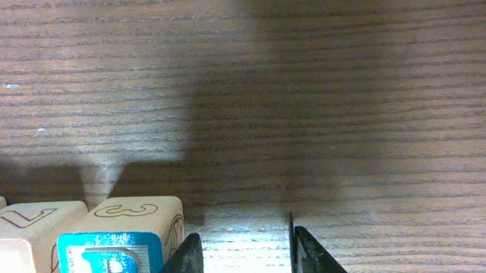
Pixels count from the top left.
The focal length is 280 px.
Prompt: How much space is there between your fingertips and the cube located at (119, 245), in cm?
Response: Approximately 3.9 centimeters

